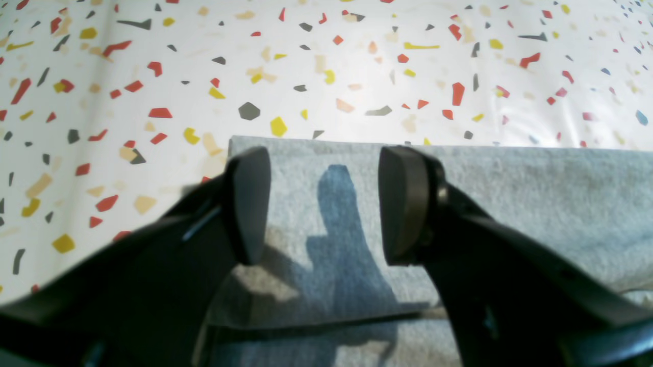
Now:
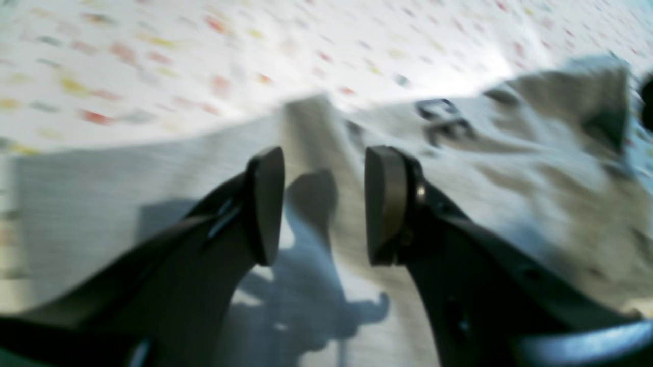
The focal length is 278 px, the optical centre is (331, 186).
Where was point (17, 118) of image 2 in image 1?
[278, 93]
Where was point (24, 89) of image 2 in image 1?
[285, 68]
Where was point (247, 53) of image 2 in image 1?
[484, 61]
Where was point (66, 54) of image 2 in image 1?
[320, 41]
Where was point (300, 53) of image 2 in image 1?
[537, 69]
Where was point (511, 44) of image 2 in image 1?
out of view
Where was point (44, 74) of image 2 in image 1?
[301, 56]
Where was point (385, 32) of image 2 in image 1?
[628, 58]
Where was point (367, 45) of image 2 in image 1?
[608, 69]
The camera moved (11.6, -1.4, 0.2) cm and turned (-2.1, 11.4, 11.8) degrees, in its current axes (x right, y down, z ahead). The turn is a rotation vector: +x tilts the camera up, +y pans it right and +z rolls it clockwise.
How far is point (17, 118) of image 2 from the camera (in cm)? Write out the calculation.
In image 1: (278, 93)
Lens distortion: too large to triangulate
Depth ≈ 17.3 cm
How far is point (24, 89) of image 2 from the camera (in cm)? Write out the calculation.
In image 1: (285, 68)
Lens distortion: too large to triangulate
Depth ≈ 17.9 cm
